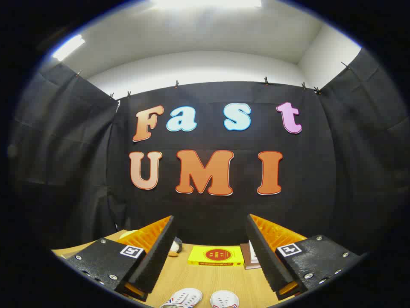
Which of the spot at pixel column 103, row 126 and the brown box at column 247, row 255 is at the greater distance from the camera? spot at pixel column 103, row 126
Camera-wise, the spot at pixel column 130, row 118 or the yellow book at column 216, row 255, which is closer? yellow book at column 216, row 255
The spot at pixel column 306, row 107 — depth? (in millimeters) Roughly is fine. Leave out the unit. 823
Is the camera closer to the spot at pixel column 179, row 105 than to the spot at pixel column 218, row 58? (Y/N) Y
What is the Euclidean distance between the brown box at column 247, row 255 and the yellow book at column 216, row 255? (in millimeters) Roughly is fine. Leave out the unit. 149
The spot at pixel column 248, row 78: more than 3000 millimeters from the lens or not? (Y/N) N
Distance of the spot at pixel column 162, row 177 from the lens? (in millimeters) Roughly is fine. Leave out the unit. 932
